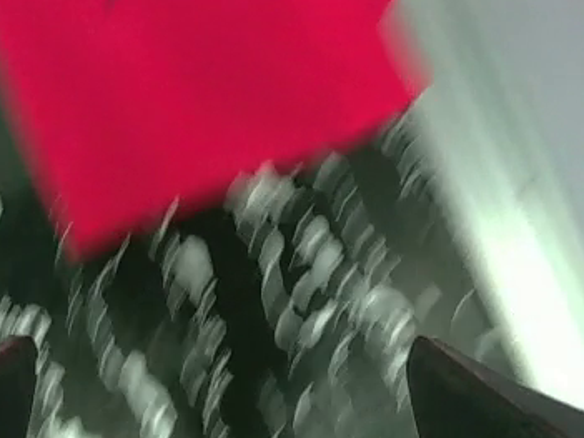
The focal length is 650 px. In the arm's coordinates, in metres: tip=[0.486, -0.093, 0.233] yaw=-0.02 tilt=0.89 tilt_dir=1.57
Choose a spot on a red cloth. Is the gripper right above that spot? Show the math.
Red cloth: at (175, 15)
Where the gripper would land: (239, 308)
Offset right in the picture ≈ -0.034 m
Offset up in the picture ≈ 0.165 m
Picture right, in the arm's axes = (cos(yaw), sin(yaw)) = (cos(-0.02), sin(-0.02)) = (1.000, -0.020)
Picture up, in the arm's axes = (-sin(yaw), cos(yaw)) = (0.020, 1.000)
Move = offset right × picture right + offset up × picture up = -0.034 × (1.000, -0.020) + 0.165 × (0.020, 1.000) = (-0.031, 0.166) m
New position = tip + move = (0.486, -0.093) + (-0.031, 0.166) = (0.455, 0.073) m
Distance to move = √((-0.031)² + 0.166²) = 0.169 m
Lined up (within 0.02 m)? 0.169 ≥ 0.02, so no
